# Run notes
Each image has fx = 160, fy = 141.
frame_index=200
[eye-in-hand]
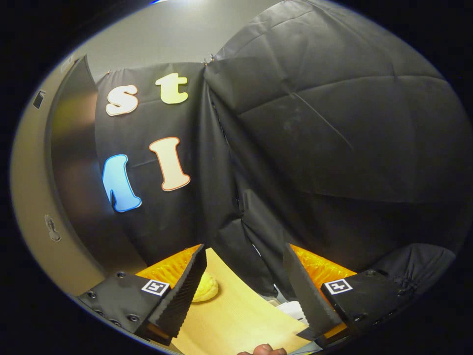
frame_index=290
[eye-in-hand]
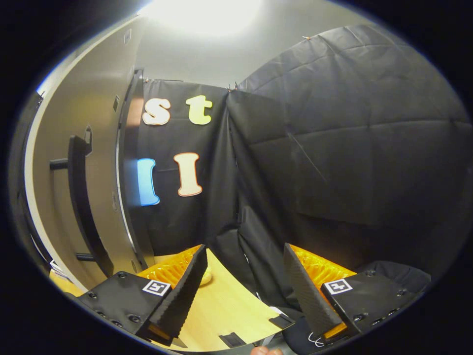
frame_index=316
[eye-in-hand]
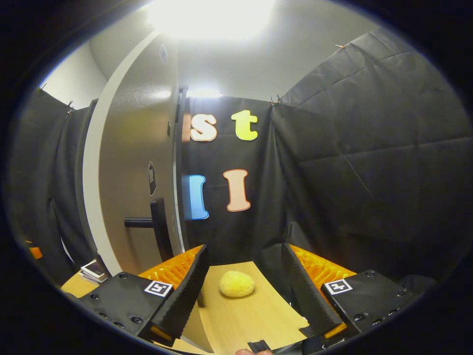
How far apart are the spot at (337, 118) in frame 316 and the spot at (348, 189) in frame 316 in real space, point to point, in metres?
~0.368 m.

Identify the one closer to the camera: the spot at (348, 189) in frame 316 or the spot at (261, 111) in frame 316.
The spot at (348, 189) in frame 316.

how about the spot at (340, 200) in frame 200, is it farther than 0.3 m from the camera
Yes.

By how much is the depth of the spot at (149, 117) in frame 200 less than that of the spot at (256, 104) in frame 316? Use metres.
0.476 m.

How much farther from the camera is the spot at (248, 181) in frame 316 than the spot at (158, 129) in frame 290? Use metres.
0.209 m.

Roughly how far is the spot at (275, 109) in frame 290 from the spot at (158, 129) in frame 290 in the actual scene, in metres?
~0.718 m.

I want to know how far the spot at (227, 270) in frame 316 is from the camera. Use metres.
~0.779 m.

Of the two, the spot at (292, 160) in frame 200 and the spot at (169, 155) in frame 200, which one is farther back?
The spot at (169, 155) in frame 200.

